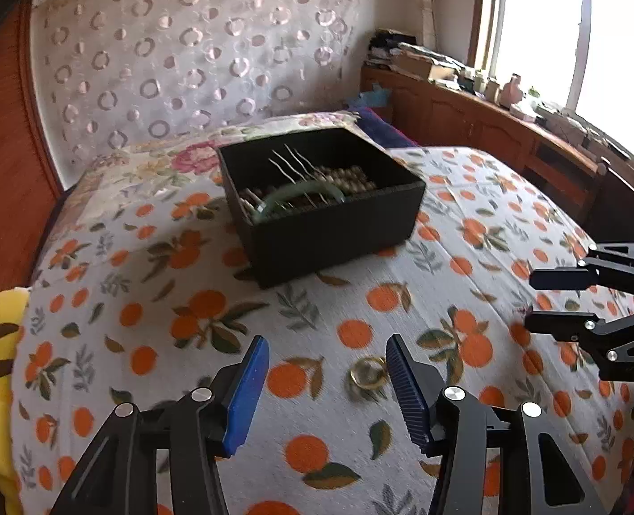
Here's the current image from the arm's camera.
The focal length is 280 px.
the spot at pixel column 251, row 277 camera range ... 7.5 inches.
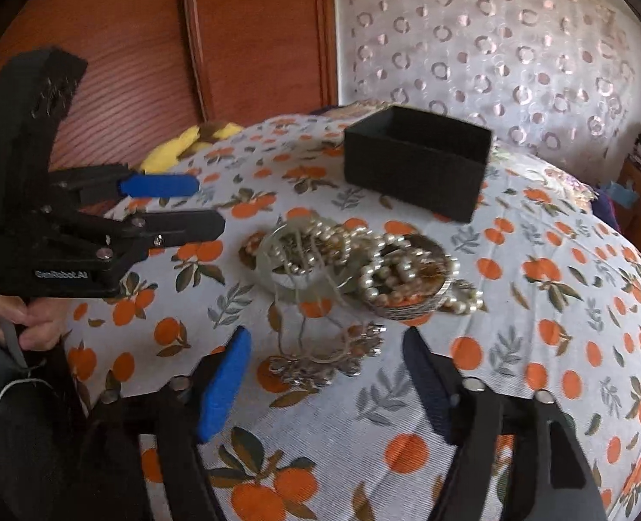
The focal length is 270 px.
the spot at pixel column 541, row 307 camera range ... 5.5 inches.
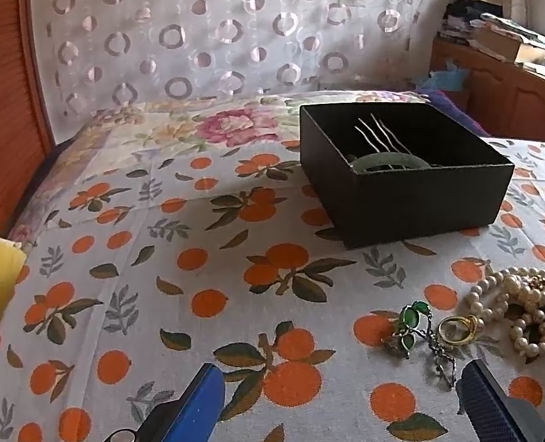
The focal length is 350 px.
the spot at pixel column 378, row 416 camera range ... 5.3 inches.
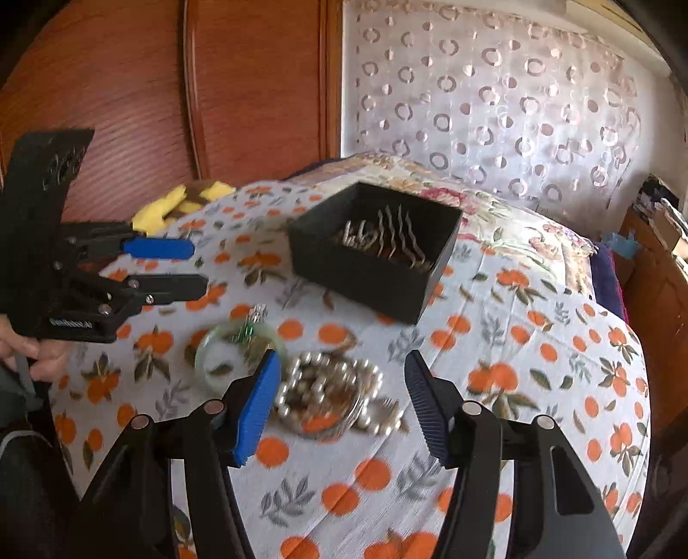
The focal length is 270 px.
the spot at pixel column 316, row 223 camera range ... 9.8 inches.
